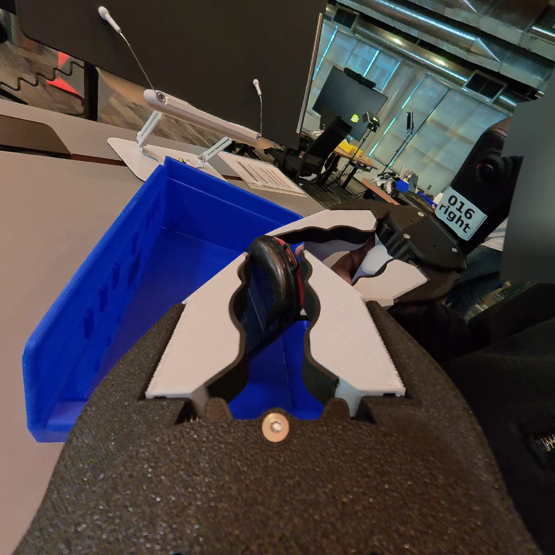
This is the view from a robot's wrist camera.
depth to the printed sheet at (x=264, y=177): 781 millimeters
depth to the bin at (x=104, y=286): 169 millimeters
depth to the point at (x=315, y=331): 81 millimeters
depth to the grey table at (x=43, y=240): 252 millimeters
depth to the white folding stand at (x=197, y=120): 389 millimeters
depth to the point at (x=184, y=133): 2893 millimeters
